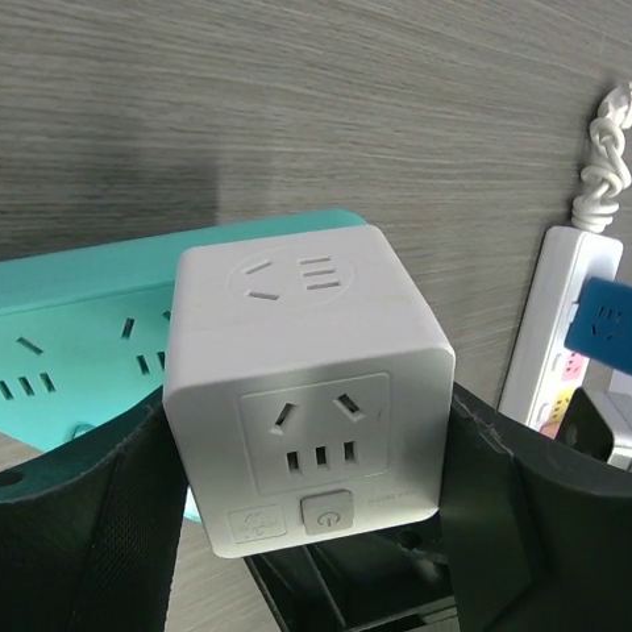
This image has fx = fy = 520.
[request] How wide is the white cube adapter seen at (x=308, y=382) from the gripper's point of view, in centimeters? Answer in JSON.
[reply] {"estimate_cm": 5.7}
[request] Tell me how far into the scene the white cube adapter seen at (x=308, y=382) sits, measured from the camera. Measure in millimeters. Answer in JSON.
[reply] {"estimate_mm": 100}
